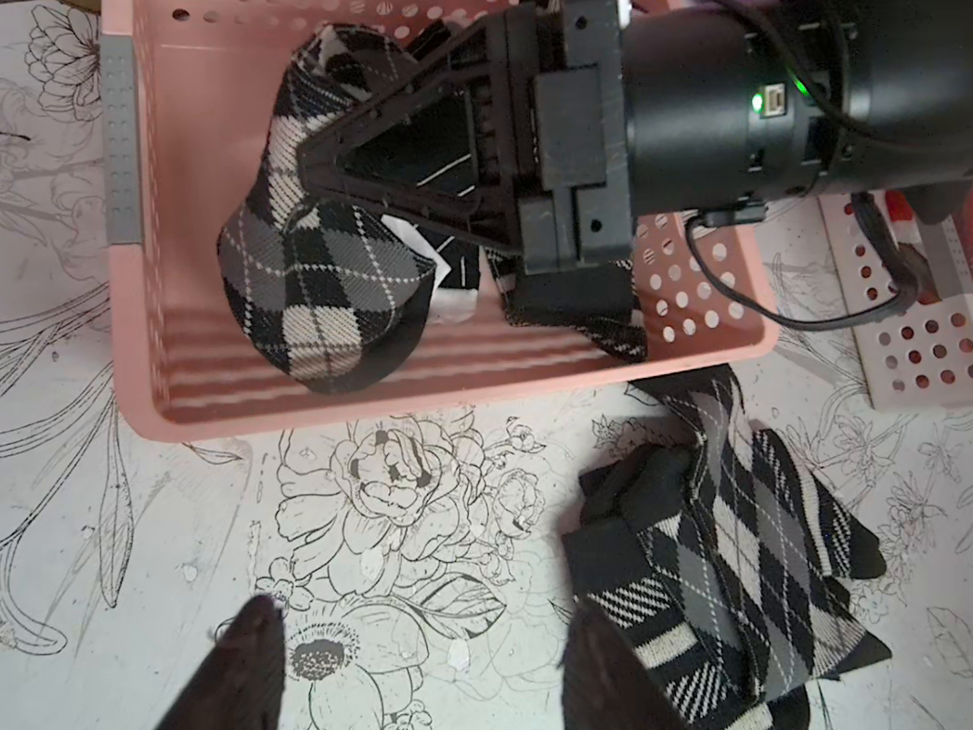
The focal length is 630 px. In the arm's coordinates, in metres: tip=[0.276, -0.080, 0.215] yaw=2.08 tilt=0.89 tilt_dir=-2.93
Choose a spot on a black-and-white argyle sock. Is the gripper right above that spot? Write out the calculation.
Black-and-white argyle sock: at (319, 293)
Spot straight below the gripper: (269, 571)
Offset right in the image ~ -0.001 m
Offset up in the image ~ 0.089 m
Image right, in the arm's axes = (cos(yaw), sin(yaw)) = (cos(2.08), sin(2.08)) = (-0.487, 0.873)
Image up, in the arm's axes = (-sin(yaw), cos(yaw)) = (-0.873, -0.487)
Move = offset right * image right + offset up * image up = -0.001 * (-0.487, 0.873) + 0.089 * (-0.873, -0.487) = (-0.077, -0.044) m
Goal = tip + move = (0.276, -0.080) + (-0.077, -0.044) = (0.199, -0.124) m
Length of the move = sqrt((-0.077)**2 + (-0.044)**2) = 0.089 m
Lined up (within 0.02 m)? 0.089 >= 0.02, so no
